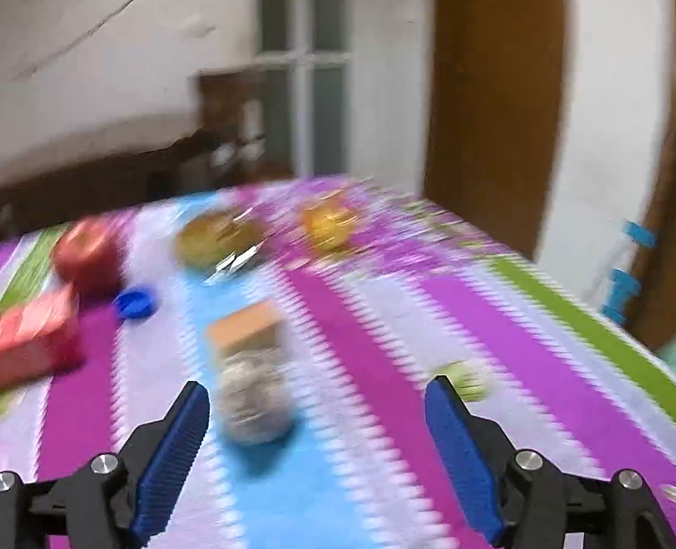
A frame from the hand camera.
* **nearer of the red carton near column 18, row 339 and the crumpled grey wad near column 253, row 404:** the crumpled grey wad
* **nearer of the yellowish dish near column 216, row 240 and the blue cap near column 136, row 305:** the blue cap
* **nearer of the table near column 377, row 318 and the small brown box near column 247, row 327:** the small brown box
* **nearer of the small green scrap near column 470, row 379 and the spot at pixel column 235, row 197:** the small green scrap near column 470, row 379
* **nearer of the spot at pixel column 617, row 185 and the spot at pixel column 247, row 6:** the spot at pixel column 617, row 185
